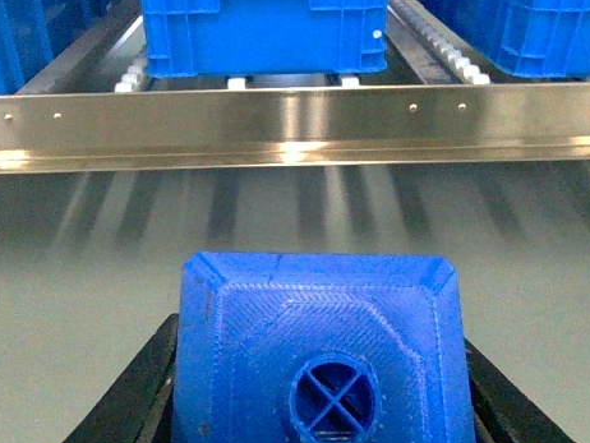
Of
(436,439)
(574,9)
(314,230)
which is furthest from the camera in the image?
(314,230)

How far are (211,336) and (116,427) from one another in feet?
0.05

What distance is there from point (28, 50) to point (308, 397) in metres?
0.71

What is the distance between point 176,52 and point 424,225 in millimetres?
563

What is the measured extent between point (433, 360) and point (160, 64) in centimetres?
65.9

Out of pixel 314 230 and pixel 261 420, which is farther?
pixel 314 230

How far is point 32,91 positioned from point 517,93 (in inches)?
22.53

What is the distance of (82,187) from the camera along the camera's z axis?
106.0 cm

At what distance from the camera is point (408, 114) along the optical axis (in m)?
0.62

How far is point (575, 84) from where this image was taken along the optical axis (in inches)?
24.04

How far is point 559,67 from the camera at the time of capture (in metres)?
0.67

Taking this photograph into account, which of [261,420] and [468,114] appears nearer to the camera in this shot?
[261,420]

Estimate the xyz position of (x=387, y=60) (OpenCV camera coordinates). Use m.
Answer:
(0.132, -0.232, 0.739)

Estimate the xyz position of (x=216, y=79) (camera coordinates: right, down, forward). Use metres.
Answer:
(-0.107, -0.192, 0.686)

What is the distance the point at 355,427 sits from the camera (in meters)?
0.07

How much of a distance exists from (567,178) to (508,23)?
1.773 feet

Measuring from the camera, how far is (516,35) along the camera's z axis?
0.66 metres

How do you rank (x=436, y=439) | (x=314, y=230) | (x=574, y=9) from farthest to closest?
1. (x=314, y=230)
2. (x=574, y=9)
3. (x=436, y=439)

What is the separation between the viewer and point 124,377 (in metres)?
0.08

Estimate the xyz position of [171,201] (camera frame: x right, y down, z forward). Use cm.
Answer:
(-25.0, -4.1, 102.6)

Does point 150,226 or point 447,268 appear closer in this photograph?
point 447,268

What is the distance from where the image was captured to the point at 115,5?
1.01 meters

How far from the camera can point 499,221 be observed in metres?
0.99
